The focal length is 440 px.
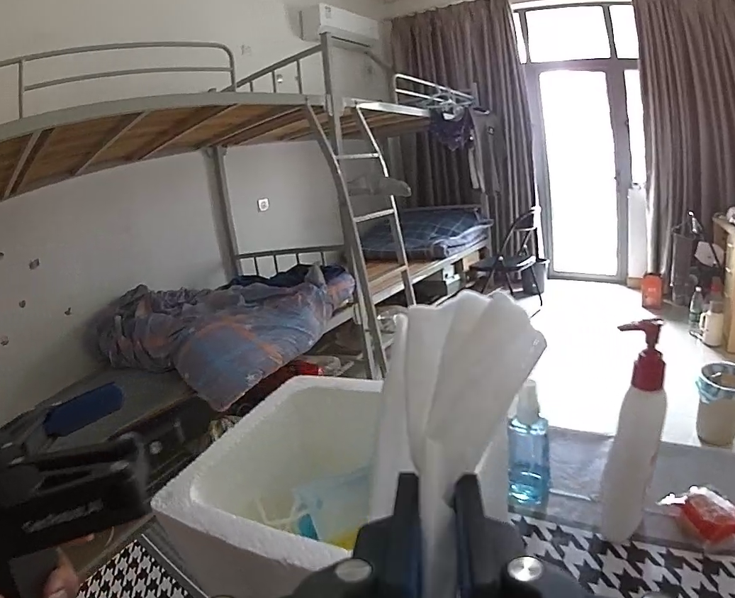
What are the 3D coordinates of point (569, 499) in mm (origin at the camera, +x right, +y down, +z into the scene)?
(196, 194, 360)

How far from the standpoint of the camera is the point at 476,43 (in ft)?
11.236

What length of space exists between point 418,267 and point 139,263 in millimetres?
1815

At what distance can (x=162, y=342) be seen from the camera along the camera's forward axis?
1.660m

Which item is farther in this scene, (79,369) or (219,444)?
(79,369)

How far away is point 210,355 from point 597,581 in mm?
1385

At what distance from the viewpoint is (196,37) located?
7.772 feet

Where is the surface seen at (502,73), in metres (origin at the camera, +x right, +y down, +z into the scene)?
(1.091, -2.067, 3.390)

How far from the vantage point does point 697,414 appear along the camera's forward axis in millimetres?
1376

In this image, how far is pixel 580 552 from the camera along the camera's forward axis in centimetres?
29.5

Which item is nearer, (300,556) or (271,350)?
(300,556)

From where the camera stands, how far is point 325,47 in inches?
76.02

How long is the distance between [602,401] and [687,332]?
3.857ft

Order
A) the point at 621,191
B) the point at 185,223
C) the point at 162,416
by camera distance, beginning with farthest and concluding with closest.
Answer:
1. the point at 621,191
2. the point at 185,223
3. the point at 162,416

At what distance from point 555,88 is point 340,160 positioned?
2.578 m

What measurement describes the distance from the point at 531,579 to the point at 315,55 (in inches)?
145.61

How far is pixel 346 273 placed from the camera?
7.233 feet

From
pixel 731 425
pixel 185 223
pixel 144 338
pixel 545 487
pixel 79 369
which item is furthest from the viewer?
pixel 185 223

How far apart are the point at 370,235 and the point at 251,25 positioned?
2.022 m

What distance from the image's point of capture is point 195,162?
249.8 cm

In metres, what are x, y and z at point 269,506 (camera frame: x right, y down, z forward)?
(-0.077, 0.148, 0.289)

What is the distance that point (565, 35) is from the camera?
313.5 cm

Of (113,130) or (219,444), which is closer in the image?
(219,444)
